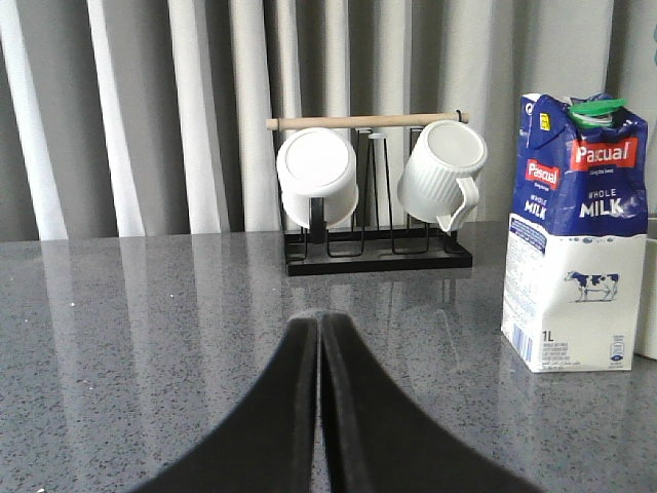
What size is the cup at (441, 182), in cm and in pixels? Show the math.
Real size ≈ 11.6 cm
Edge pixels: (425, 221), (467, 126)
Apparent size = √((467 − 425)² + (221 − 126)²) = 104 px
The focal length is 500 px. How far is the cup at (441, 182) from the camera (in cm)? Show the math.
Depth = focal length × real size / apparent size = 500 × 11.6 / 104 = 55.8 cm
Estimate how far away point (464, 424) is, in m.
0.324
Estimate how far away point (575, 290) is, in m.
0.350
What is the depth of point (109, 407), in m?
0.352
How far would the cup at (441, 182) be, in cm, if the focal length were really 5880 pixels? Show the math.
Depth = focal length × real size / apparent size = 5880 × 11.6 / 104 = 655.8 cm
